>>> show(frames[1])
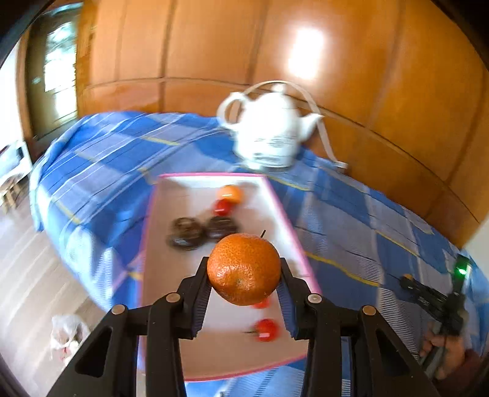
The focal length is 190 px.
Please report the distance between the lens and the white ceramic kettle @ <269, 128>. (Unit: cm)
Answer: 35.7
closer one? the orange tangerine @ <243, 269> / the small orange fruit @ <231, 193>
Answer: orange tangerine
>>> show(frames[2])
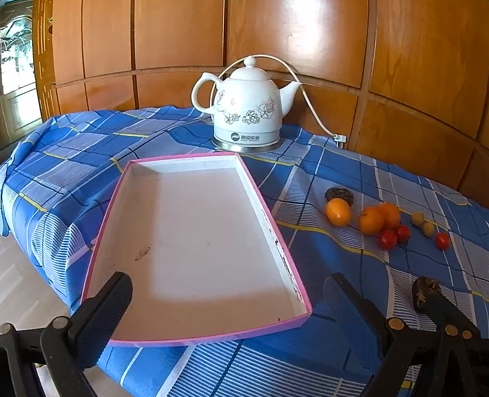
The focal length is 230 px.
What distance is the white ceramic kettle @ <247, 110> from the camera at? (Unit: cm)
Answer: 41.7
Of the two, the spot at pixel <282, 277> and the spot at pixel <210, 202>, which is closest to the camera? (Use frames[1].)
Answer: spot at pixel <282, 277>
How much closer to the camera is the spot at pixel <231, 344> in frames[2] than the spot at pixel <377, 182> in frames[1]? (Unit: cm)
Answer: 32.7
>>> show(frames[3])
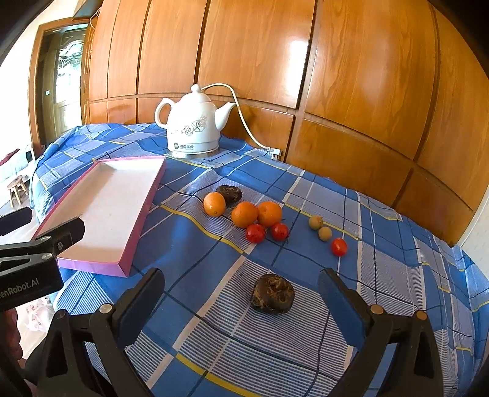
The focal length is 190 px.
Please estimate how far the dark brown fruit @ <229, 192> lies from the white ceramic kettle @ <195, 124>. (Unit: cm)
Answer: 22.7
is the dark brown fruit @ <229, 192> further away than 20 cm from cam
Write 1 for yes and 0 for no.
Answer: 1
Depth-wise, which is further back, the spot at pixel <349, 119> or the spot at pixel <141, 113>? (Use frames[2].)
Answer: spot at pixel <141, 113>
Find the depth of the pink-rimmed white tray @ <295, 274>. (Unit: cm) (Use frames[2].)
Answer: 18.9
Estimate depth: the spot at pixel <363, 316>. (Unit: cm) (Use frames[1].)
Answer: 5.8
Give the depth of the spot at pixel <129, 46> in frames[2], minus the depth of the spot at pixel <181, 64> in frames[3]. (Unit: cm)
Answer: 11.6
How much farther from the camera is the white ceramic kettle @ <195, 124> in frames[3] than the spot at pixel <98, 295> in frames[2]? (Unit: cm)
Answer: 34.1
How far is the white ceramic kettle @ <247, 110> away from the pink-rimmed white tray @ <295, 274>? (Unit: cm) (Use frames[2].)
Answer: 32.9
